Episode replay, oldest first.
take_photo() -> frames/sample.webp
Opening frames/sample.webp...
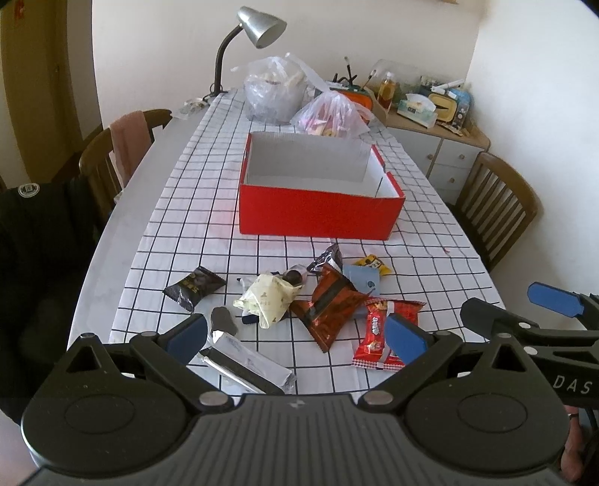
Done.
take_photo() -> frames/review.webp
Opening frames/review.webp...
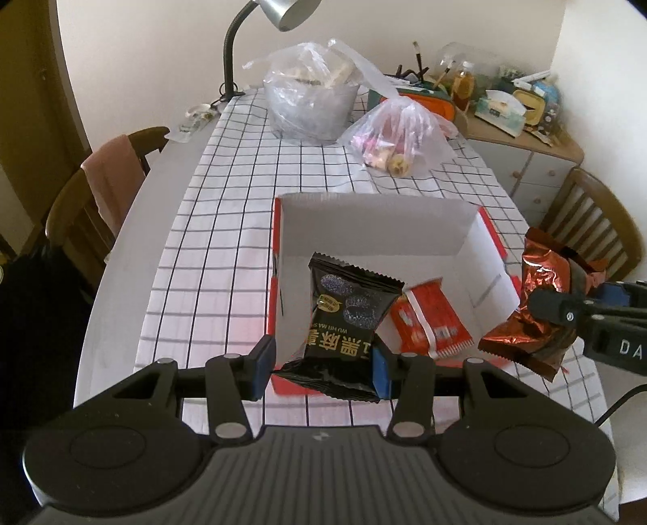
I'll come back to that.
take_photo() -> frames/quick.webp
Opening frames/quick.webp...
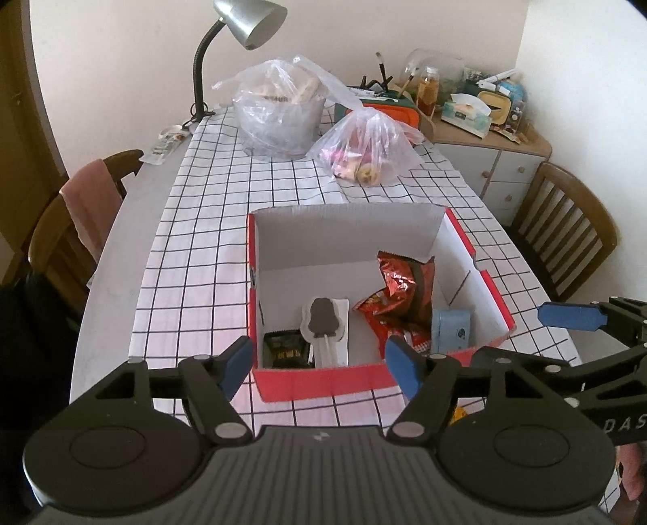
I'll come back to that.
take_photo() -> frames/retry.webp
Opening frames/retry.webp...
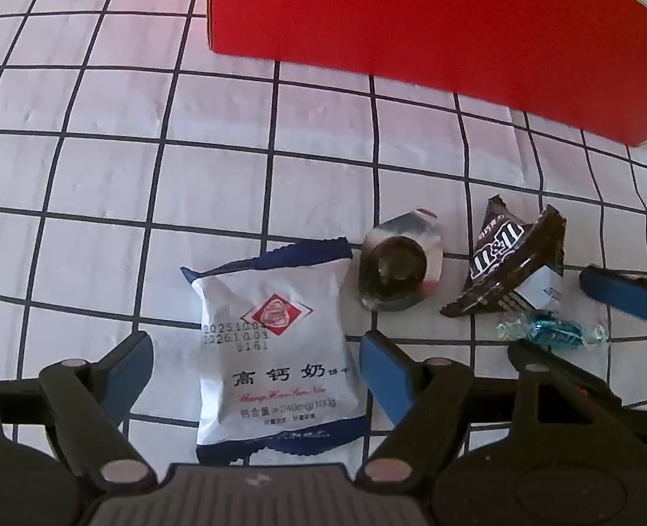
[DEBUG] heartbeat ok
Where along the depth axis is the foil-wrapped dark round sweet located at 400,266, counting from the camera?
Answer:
Around 17.5 cm.
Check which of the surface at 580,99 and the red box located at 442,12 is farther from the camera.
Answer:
The surface at 580,99.
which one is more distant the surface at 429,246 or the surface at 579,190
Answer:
The surface at 579,190.
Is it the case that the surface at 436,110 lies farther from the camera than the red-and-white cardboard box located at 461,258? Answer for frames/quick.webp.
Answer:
Yes.
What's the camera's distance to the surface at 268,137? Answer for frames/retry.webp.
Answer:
Around 18.5 cm.
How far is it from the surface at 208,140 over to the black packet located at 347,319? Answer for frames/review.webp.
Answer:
Around 65.0 cm.
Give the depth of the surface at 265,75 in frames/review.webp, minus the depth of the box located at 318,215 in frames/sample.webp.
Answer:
11.0 cm.
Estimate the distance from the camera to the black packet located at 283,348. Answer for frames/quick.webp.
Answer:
Around 32.4 cm.
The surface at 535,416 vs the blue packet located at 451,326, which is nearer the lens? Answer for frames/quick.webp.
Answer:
The surface at 535,416.
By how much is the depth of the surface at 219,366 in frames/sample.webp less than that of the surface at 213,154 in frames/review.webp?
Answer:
28.9 cm.
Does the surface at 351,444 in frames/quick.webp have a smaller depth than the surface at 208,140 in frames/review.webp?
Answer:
Yes.
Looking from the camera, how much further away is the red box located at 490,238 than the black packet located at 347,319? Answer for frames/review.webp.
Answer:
Around 20.3 cm.
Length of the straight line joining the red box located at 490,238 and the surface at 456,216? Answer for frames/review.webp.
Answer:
Around 6.0 cm.
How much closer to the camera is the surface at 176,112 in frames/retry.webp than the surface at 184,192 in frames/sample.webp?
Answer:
36.8 cm.
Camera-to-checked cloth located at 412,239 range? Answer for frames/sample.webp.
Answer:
Around 52.9 cm.
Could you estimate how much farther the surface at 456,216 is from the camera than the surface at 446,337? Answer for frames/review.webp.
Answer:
Around 5.2 cm.
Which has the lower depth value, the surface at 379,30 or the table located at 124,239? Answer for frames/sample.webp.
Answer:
The table located at 124,239.
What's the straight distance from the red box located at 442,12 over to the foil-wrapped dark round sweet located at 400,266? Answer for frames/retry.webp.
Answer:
Around 10.2 cm.
